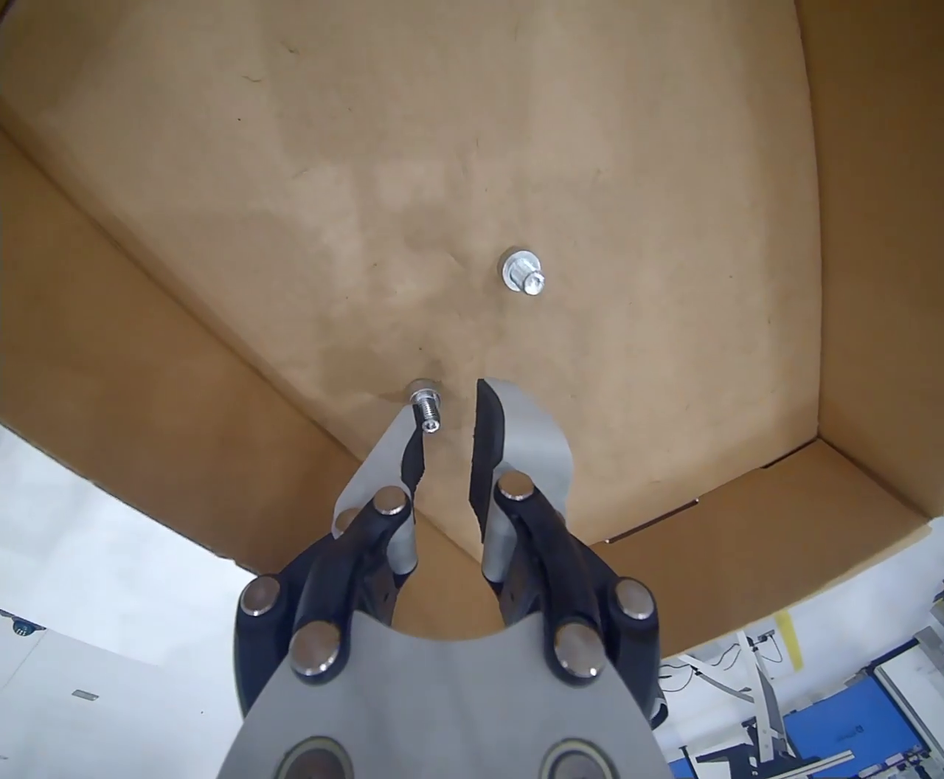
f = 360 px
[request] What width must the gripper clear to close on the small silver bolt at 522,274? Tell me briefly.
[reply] roughly 1.4 centimetres
